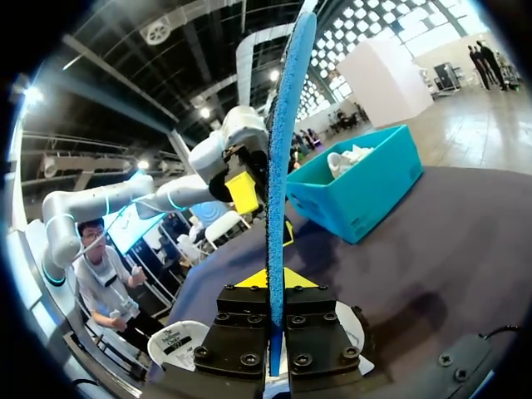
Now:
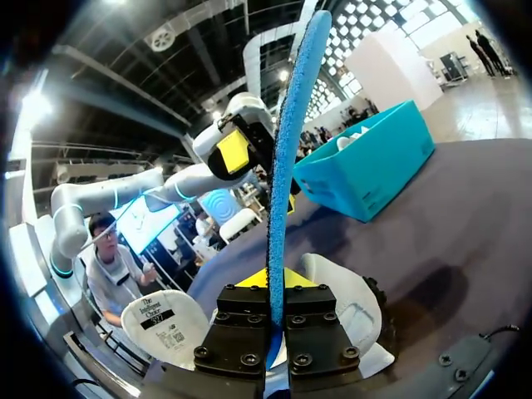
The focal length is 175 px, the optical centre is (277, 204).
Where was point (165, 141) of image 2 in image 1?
[152, 136]
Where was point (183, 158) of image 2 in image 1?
[169, 154]
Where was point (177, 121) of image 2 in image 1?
[165, 117]
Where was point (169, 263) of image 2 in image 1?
[154, 262]
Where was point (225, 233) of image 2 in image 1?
[211, 235]
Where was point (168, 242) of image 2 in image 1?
[152, 241]
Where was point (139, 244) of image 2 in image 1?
[124, 244]
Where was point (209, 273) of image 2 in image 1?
[199, 280]
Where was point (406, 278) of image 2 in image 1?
[386, 299]
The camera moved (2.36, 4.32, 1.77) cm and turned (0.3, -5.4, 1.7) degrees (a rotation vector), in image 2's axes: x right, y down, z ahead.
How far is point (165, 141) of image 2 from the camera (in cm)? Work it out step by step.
In image 1: (152, 136)
Lens distortion: too large to triangulate
Depth ≈ 560.0 cm
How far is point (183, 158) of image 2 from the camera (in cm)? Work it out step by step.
In image 1: (169, 154)
Lens distortion: too large to triangulate
Depth ≈ 637.7 cm
